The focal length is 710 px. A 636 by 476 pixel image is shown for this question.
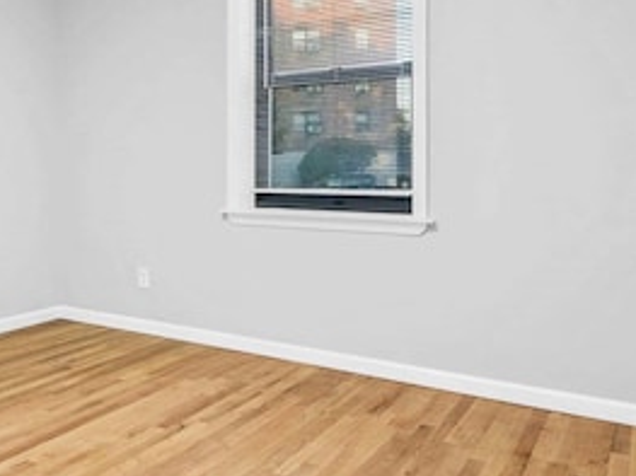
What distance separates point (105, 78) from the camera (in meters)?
4.76

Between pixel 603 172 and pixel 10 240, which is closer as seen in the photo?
pixel 603 172

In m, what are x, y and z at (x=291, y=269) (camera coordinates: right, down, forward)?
(-0.18, 0.17, 4.32)

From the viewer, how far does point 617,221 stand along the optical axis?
359 centimetres

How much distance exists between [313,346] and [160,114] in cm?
178

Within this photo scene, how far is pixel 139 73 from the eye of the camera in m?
4.65

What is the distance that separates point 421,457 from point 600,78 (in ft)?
6.14

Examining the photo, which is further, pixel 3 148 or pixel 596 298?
pixel 3 148

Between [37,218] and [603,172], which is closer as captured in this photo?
[603,172]

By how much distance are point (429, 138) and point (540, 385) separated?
128 centimetres

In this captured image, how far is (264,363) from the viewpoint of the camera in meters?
4.27

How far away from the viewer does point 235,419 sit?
11.0 feet

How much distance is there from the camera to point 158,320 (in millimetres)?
4765

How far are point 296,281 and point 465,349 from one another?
0.97m

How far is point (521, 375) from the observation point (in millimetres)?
3833

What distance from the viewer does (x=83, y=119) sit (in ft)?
16.1

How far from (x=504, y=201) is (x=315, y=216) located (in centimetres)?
101

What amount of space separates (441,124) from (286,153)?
102 centimetres

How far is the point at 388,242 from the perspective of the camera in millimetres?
4046

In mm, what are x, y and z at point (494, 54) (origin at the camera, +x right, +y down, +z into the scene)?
(841, -928, 3730)

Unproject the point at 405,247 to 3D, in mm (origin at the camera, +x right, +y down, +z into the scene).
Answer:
(423, 33, 4007)
